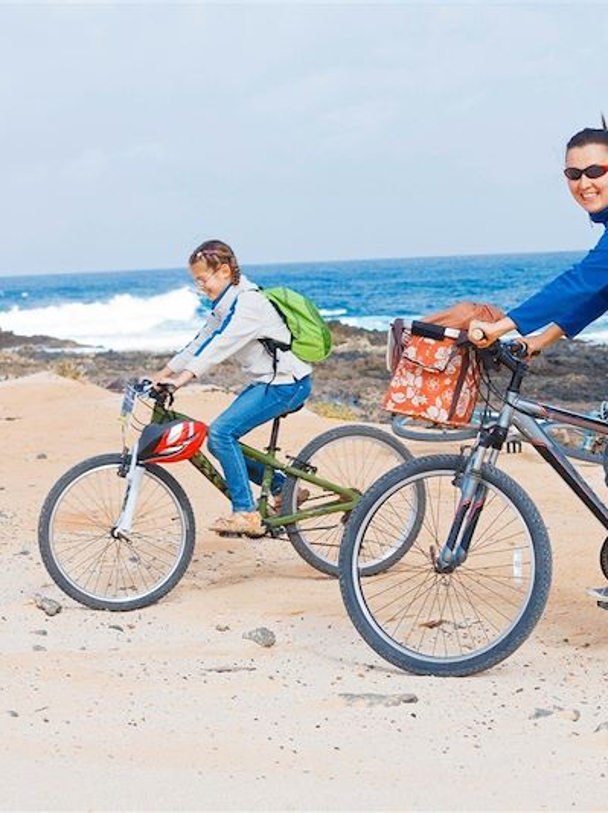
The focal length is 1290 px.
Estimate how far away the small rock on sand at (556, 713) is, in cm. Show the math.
Edge pixels: (531, 713), (581, 715)
Actual size ≈ 19.3 cm
Size in the image = √((581 - 531)² + (715 - 713)²) = 50 px
Distance = focal length · actual size / size in the image = 1290 · 19.3 / 50 = 497.9 cm
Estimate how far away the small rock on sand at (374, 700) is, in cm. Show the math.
Edge pixels: (341, 699), (418, 700)
Actual size ≈ 30.6 cm
Size in the image = √((418 - 341)² + (700 - 699)²) = 77 px
Distance = focal length · actual size / size in the image = 1290 · 30.6 / 77 = 512.6 cm
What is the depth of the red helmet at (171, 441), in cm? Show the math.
Edge pixels: (137, 447), (207, 437)
Actual size ≈ 36.5 cm
Size in the image = √((207 - 137)² + (447 - 437)²) = 71 px
Distance = focal length · actual size / size in the image = 1290 · 36.5 / 71 = 663.2 cm
